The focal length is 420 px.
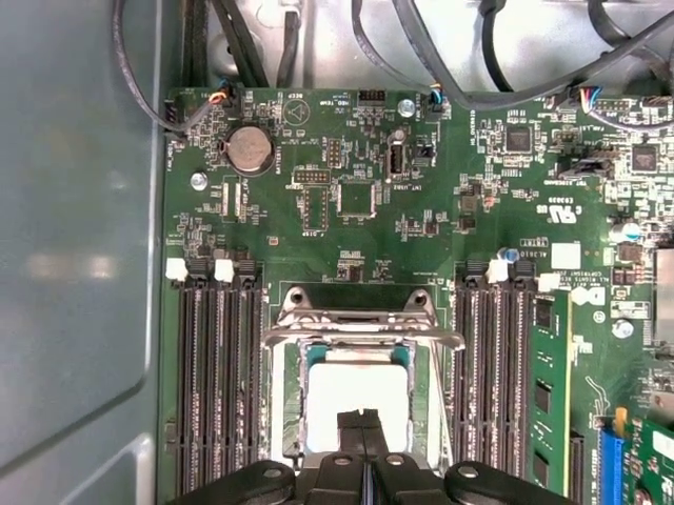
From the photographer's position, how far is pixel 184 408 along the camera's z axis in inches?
7.45

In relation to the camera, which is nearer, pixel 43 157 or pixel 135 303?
pixel 43 157

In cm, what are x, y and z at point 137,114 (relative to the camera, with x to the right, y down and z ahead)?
(-8.1, -5.9, 17.0)

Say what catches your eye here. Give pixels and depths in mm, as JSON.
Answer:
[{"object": "cpu", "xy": [353, 386], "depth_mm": 182}, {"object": "metal-framed socket", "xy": [359, 317], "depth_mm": 186}, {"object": "green motherboard", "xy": [349, 220], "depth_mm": 191}]

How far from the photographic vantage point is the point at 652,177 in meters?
0.190

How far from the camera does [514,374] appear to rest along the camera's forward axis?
7.31 inches

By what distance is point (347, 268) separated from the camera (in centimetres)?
19.1

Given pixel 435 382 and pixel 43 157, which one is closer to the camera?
pixel 43 157

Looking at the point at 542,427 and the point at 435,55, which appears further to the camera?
the point at 542,427

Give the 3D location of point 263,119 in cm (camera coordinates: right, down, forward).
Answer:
(-3.3, -6.3, 19.2)

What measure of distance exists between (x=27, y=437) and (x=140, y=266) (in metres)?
0.077

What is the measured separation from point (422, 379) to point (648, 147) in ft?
0.485

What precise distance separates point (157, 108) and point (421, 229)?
0.130m

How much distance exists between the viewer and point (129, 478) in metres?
0.176

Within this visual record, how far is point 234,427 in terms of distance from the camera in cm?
18.9

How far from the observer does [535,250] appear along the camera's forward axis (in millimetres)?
190

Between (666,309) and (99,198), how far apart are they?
0.238m

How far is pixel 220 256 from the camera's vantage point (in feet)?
0.623
